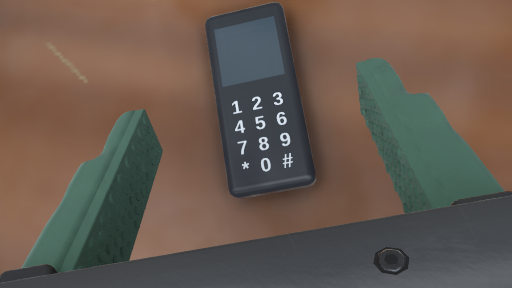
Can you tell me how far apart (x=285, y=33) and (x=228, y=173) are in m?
0.082

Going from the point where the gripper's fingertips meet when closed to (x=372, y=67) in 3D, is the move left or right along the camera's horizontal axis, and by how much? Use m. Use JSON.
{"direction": "right", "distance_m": 0.039}

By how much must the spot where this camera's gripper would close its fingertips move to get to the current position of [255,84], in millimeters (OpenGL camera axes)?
(1, 19, -68)

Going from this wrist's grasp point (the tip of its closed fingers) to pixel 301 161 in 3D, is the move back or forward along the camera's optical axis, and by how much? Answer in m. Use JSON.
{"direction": "forward", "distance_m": 0.055}

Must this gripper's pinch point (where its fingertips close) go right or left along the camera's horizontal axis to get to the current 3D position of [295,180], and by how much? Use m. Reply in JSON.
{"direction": "right", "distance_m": 0.021}

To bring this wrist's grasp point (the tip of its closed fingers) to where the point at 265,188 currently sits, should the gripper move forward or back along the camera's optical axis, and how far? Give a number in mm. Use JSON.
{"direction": "forward", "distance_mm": 56}

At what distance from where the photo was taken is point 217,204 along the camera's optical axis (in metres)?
0.225

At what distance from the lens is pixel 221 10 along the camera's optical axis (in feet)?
0.823

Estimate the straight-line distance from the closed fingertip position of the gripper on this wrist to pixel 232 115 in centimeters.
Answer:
6.7

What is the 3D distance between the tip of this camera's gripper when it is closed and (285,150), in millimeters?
62

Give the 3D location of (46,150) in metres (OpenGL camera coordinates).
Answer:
(-0.126, -0.004, -0.249)

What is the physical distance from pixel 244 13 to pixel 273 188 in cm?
9.9

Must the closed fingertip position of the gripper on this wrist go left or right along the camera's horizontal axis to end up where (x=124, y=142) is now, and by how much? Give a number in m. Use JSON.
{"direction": "left", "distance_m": 0.041}

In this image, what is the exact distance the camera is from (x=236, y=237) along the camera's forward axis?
220 millimetres

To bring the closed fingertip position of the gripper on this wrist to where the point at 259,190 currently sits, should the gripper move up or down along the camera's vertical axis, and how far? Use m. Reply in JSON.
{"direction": "down", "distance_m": 0.036}

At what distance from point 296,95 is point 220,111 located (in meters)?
0.041

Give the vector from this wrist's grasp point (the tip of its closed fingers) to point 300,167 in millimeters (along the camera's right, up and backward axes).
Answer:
(23, -25, -54)

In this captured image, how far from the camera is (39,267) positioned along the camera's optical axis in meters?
0.088

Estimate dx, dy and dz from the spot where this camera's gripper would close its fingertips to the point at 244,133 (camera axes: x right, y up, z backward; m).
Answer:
(-0.005, -0.007, -0.063)

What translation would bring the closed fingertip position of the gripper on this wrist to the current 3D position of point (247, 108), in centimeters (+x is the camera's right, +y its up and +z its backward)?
(-0.3, 0.6, -6.5)
